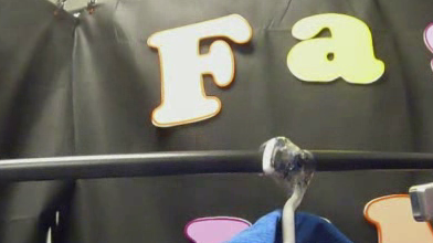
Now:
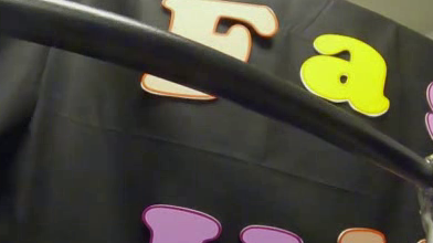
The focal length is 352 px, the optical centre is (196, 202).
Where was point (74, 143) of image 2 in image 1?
[115, 184]
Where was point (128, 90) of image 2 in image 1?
[145, 128]
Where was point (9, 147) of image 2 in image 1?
[65, 203]
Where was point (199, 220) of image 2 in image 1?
[233, 224]
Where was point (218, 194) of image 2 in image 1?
[244, 199]
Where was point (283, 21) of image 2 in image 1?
[256, 23]
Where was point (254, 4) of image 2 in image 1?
[225, 16]
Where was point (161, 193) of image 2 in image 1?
[197, 209]
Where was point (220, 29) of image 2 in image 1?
[202, 50]
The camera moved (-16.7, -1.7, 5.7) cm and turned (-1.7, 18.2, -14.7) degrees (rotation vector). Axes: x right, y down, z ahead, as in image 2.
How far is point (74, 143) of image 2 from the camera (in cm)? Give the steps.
In image 1: (115, 184)
Lens distortion: too large to triangulate
Estimated depth ≈ 63.4 cm
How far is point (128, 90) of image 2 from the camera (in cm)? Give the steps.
In image 1: (145, 128)
Lens distortion: too large to triangulate
Estimated depth ≈ 64.8 cm
